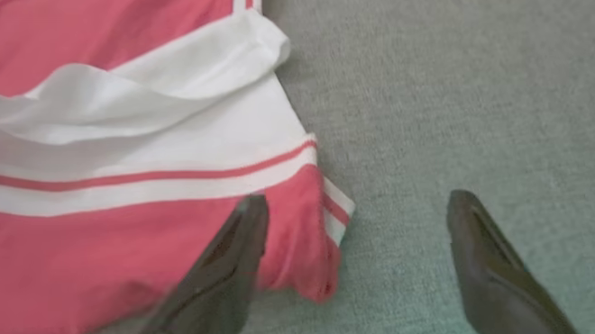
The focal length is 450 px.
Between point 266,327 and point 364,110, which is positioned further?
point 364,110

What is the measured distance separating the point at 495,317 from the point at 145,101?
0.145 metres

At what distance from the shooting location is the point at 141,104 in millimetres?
176

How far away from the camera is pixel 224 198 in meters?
0.155

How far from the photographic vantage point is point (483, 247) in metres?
0.088

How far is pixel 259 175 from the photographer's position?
155mm

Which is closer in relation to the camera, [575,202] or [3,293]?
[575,202]

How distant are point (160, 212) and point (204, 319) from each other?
0.088 metres

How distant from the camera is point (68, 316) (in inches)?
5.96

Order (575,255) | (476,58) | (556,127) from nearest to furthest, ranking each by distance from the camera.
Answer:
1. (575,255)
2. (556,127)
3. (476,58)

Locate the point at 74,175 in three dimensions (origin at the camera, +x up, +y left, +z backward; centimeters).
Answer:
(-0.3, 8.2, -17.4)

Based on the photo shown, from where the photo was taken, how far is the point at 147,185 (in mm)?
164

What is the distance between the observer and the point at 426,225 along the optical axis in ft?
0.474

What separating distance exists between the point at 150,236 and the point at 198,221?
18 mm

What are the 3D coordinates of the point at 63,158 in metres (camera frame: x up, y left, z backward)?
(0.003, 0.085, -0.173)

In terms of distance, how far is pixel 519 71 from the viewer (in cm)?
16.7

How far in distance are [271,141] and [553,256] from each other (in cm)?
10.3

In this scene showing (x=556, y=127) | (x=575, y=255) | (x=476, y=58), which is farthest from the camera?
(x=476, y=58)

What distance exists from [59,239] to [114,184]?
25 mm

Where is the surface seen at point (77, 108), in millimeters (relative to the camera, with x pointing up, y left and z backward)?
(22, 81, -175)

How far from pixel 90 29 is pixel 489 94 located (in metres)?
0.188

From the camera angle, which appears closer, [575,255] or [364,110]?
[575,255]

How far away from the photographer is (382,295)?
0.137 m
